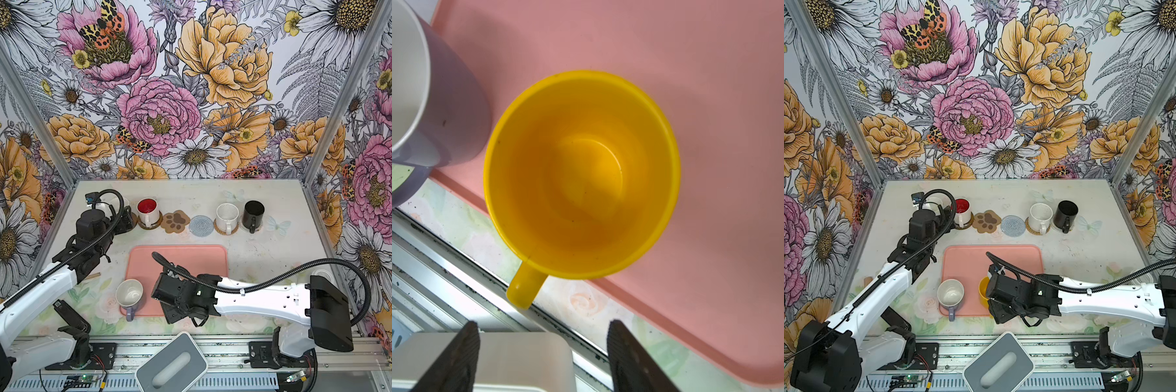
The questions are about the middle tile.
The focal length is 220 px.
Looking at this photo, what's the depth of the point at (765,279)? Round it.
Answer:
0.19 meters
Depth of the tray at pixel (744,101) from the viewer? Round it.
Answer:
0.19 meters
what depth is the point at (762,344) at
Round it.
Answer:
0.19 meters
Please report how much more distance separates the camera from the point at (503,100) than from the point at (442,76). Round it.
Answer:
0.08 meters
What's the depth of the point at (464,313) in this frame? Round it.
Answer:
0.20 meters
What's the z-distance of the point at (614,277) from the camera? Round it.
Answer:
0.19 meters
